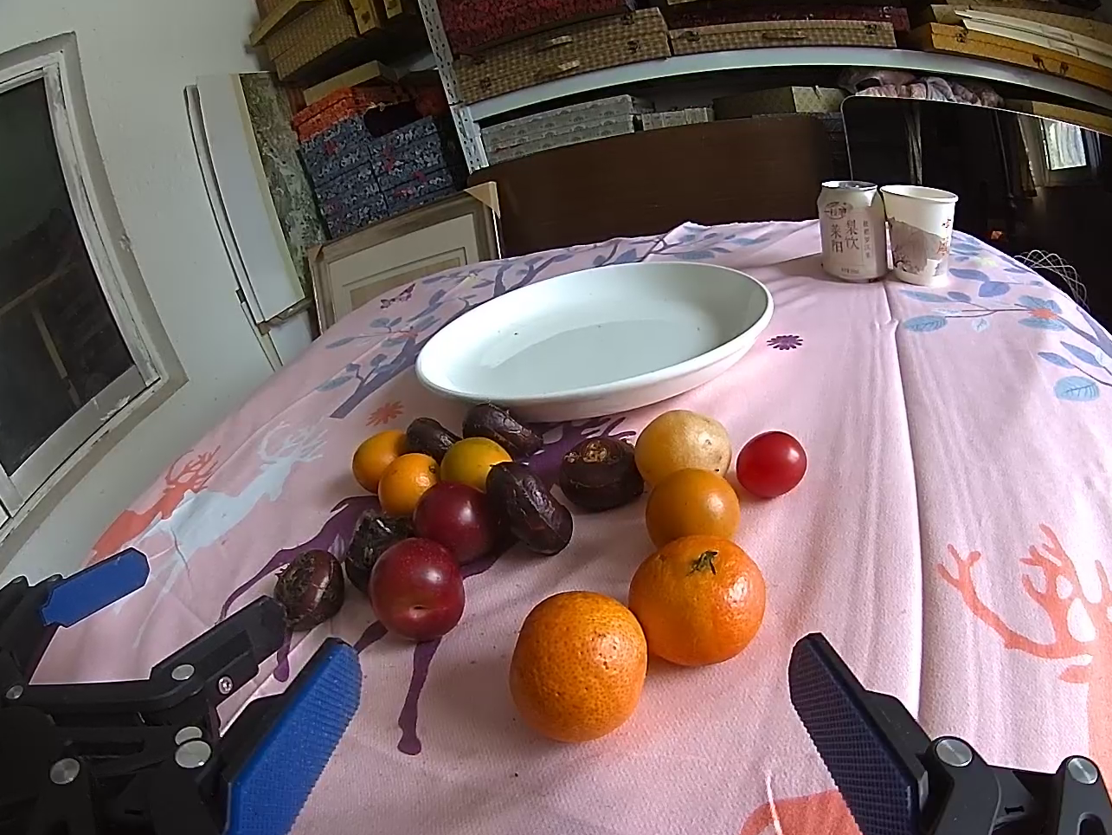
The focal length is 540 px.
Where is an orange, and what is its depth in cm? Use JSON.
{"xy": [576, 676], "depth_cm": 13.8}
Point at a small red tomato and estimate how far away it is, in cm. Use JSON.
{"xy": [774, 457], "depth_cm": 21.8}
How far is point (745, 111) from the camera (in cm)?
100.9
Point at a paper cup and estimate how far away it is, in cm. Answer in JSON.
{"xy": [918, 210], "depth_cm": 33.2}
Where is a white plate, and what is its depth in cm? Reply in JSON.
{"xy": [606, 339], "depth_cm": 39.5}
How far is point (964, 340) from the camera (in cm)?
28.6
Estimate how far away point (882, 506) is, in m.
0.202
